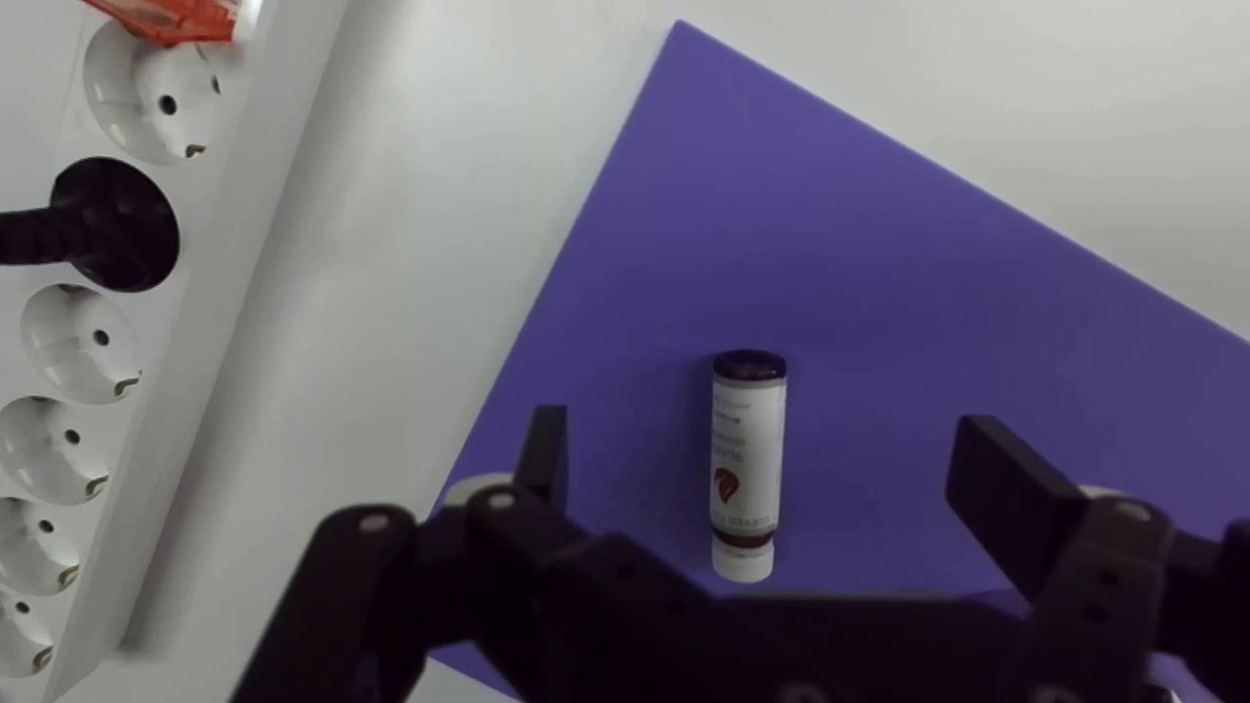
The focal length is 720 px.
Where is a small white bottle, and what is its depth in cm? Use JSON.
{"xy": [748, 459], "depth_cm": 23.9}
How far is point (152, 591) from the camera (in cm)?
30.3
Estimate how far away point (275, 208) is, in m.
0.24
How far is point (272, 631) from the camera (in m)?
0.09
